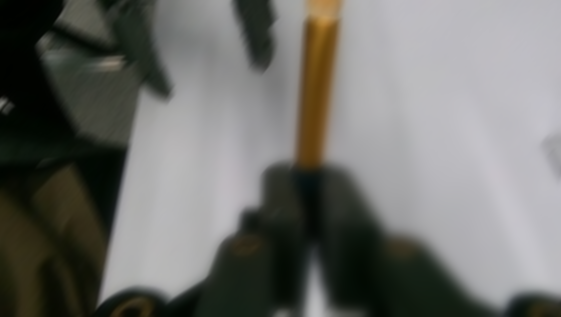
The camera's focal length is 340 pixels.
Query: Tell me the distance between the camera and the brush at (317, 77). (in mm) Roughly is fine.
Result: 77 mm
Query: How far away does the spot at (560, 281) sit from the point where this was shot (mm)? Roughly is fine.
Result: 200 mm
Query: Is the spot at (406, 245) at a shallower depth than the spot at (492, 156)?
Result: Yes
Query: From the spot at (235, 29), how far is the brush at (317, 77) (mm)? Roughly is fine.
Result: 271 mm
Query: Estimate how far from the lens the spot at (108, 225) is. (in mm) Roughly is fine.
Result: 326 mm
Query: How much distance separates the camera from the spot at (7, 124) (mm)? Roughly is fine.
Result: 346 mm
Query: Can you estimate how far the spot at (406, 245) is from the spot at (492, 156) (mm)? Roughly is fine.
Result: 213 mm
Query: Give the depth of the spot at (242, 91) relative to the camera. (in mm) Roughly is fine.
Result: 286 mm
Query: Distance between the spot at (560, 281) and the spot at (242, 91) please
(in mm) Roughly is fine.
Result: 247 mm
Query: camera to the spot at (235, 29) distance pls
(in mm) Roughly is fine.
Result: 323 mm
